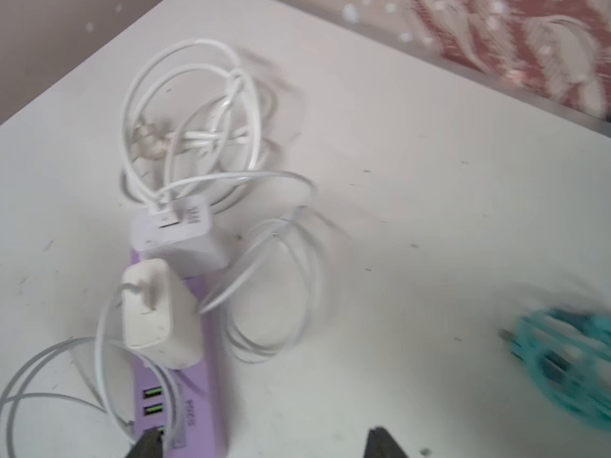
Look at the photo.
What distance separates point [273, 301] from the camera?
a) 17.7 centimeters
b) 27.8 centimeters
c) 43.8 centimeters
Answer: b
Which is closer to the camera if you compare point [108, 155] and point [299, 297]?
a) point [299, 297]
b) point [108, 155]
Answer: a
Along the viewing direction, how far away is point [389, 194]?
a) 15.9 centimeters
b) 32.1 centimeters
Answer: b
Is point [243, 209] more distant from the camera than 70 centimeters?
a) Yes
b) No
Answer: b
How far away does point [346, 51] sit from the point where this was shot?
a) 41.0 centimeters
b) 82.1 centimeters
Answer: a
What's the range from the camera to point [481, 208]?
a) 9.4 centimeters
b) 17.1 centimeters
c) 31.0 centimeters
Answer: c
